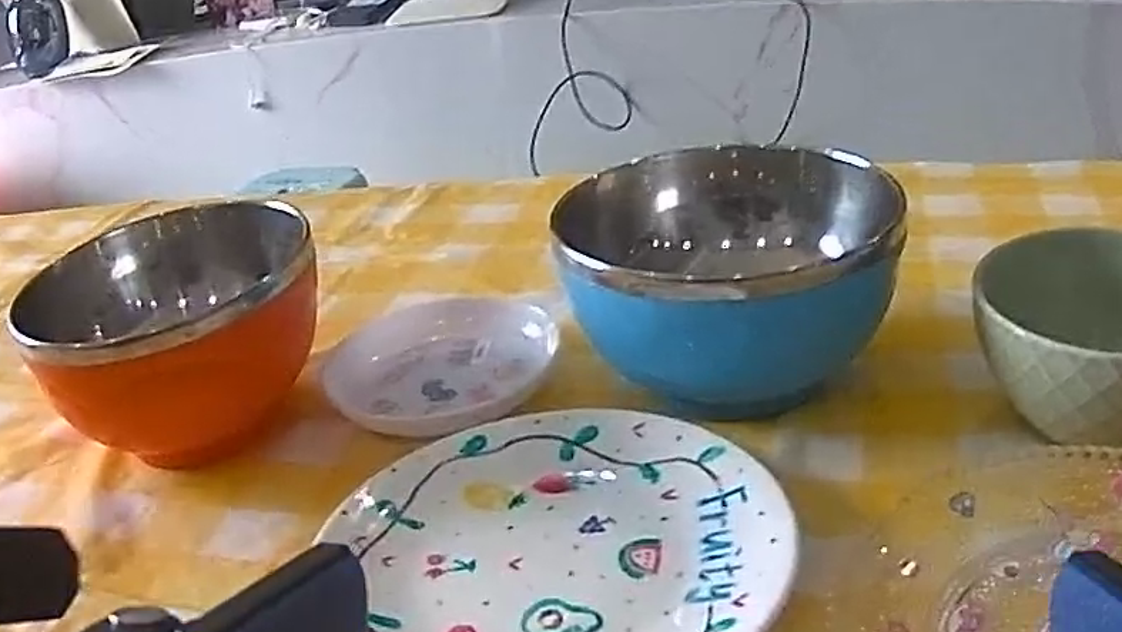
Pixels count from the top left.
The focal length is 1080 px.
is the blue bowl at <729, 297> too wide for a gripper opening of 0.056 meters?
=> Yep
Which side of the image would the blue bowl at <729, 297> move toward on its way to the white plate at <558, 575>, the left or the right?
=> Left
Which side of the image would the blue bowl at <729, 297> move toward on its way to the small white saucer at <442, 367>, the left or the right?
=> Left
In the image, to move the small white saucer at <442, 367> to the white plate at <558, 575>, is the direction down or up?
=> Down
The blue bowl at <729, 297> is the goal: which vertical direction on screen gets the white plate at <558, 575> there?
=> Up
